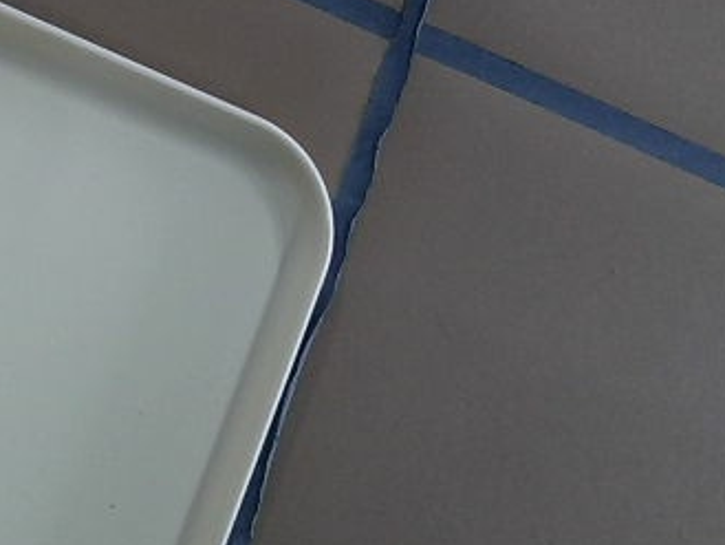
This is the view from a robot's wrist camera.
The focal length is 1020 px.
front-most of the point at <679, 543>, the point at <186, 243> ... the point at <186, 243>
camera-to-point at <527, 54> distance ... 13 in
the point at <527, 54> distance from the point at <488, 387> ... 4 in
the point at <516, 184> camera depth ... 13 in
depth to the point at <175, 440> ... 12 in
